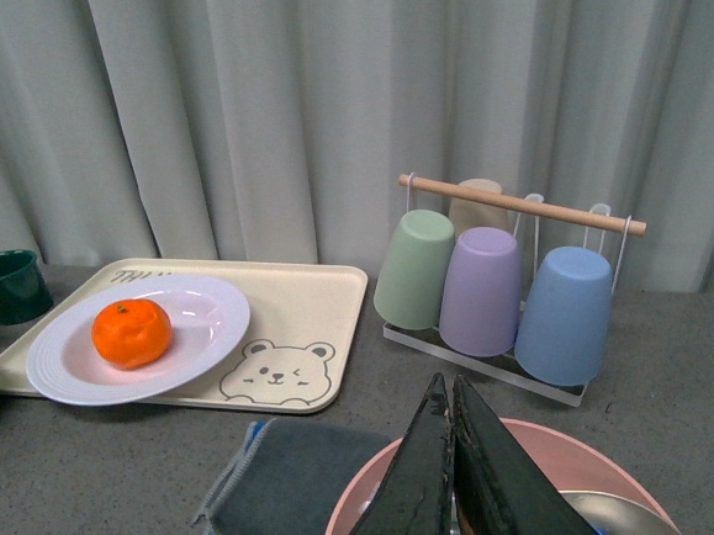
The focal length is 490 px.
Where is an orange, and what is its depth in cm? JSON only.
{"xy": [132, 330], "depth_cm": 49.6}
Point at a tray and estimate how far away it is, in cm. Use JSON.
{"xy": [305, 306], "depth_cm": 62.6}
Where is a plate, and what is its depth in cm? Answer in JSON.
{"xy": [206, 307], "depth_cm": 59.4}
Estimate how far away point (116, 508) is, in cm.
39.1
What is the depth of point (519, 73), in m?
0.543
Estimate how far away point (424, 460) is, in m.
0.074
